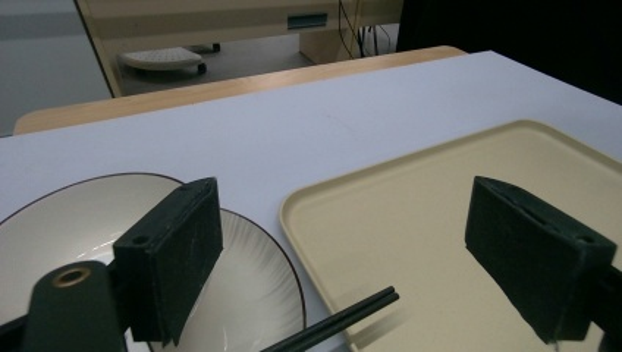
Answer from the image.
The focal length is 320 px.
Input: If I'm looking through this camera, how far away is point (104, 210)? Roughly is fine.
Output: 0.20 meters.
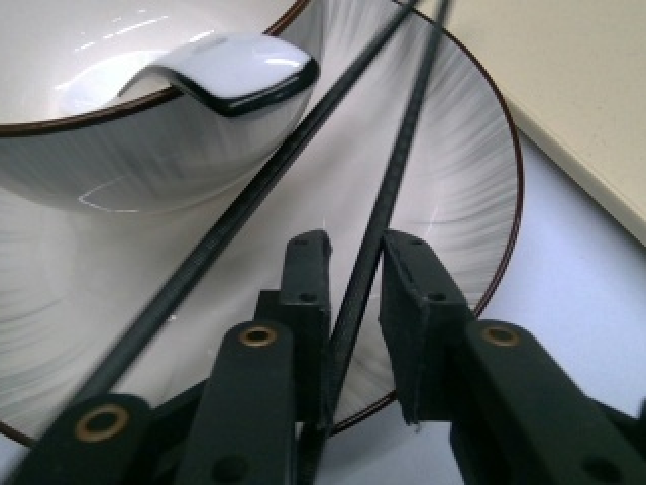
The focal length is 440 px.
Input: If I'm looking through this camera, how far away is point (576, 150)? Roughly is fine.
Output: 0.16 meters.
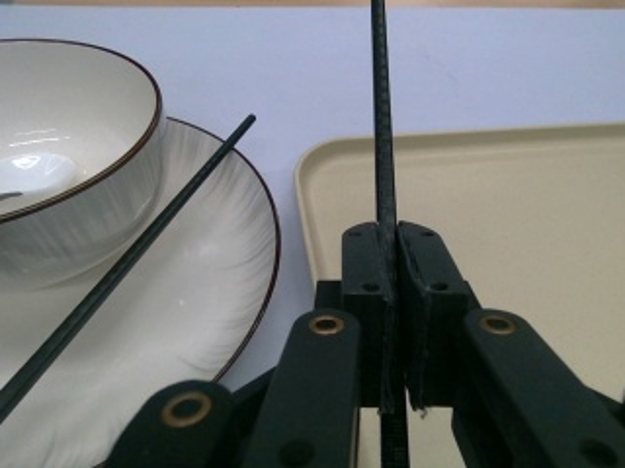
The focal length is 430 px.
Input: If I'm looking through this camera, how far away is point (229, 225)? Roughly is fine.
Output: 0.21 meters.
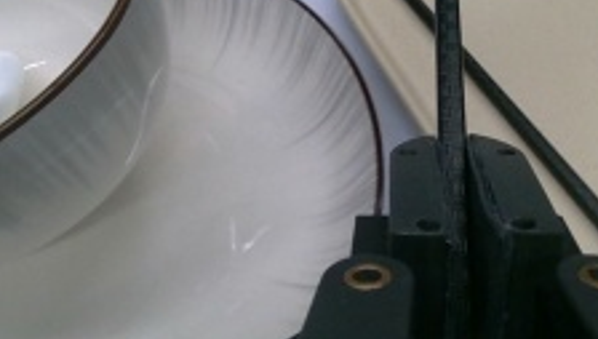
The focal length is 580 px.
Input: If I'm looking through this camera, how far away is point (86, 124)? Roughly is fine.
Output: 0.13 meters.
